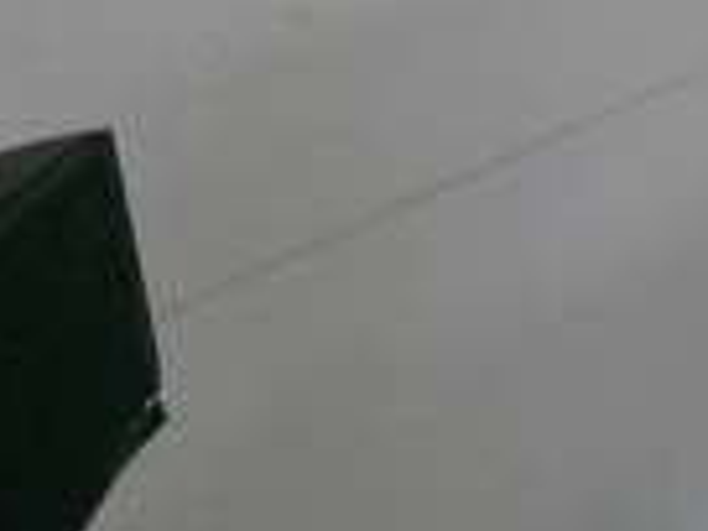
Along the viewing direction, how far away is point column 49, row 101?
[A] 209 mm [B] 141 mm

[A]

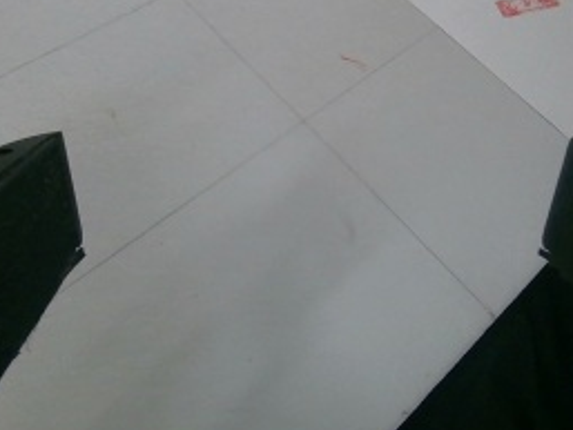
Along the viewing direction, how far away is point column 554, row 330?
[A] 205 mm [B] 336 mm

[A]

